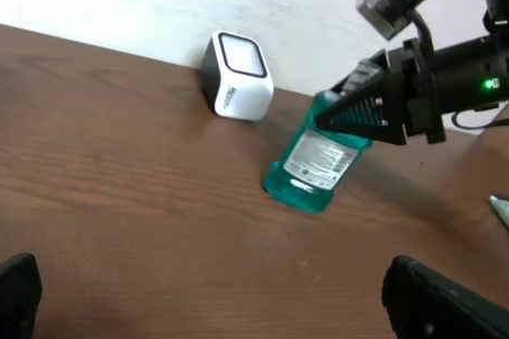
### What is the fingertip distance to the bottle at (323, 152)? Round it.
0.29 m

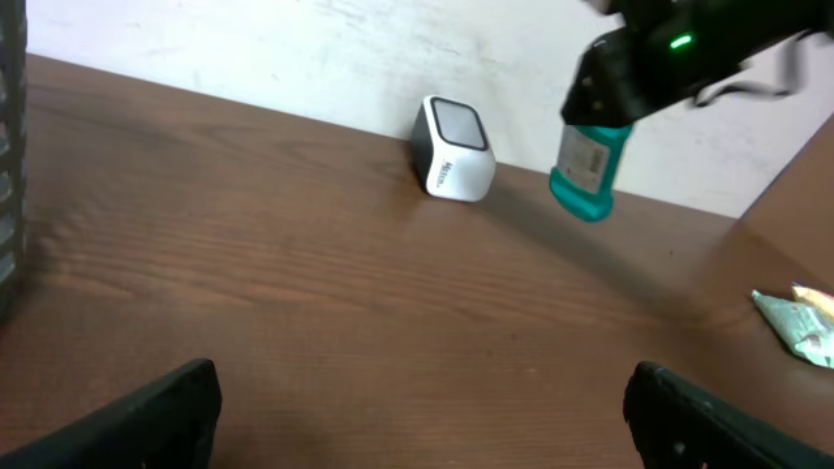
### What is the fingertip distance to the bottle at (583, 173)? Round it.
0.31 m

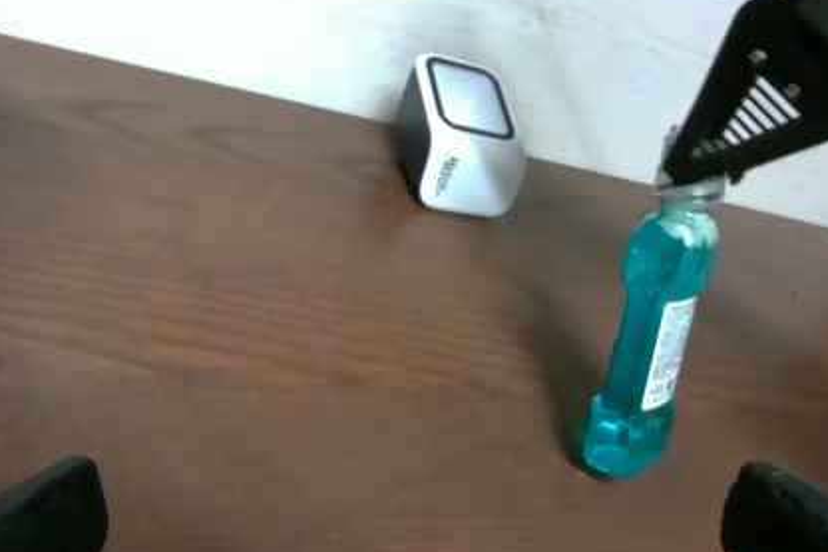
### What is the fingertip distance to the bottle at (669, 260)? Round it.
0.24 m

